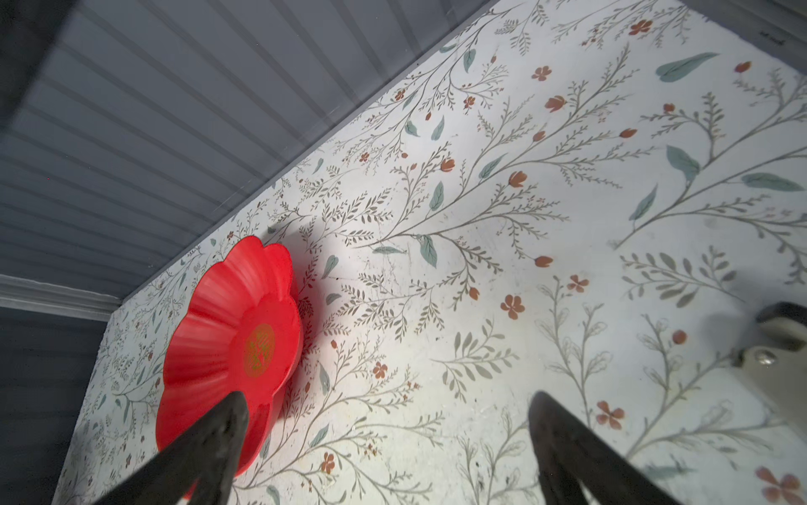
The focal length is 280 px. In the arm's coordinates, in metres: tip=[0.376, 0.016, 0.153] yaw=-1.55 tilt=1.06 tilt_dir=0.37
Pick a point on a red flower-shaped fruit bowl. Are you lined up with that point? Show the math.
Red flower-shaped fruit bowl: pixel (236, 341)
Going straight down, the gripper lands at: (492, 407)
Offset right in the picture ≈ -0.328 m
Offset up in the picture ≈ 0.079 m
Picture right, in the arm's axes = (cos(yaw), sin(yaw)) = (cos(-1.55), sin(-1.55)) = (0.021, -1.000)
Picture up, in the arm's axes = (-sin(yaw), cos(yaw)) = (1.000, 0.021)
Move = offset right × picture right + offset up × picture up = -0.328 × (0.021, -1.000) + 0.079 × (1.000, 0.021) = (0.072, 0.330) m
Target = tip + move = (0.376, 0.016) + (0.072, 0.330) = (0.448, 0.346) m
Length of the move = √(0.072² + 0.330²) = 0.338 m
Lined up (within 0.02 m)? 0.338 ≥ 0.02, so no
